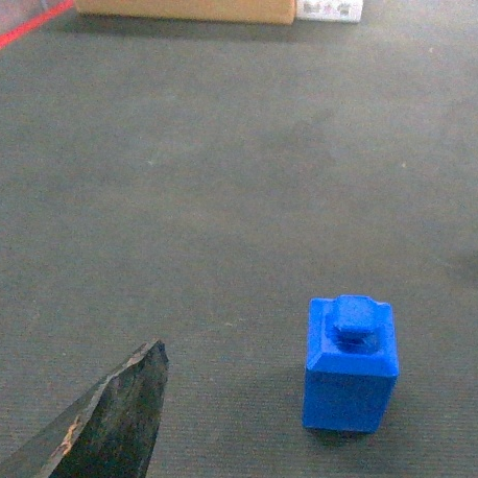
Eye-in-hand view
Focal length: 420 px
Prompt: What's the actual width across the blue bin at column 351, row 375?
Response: 4.5 centimetres

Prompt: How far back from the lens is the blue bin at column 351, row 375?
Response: 20.4 centimetres

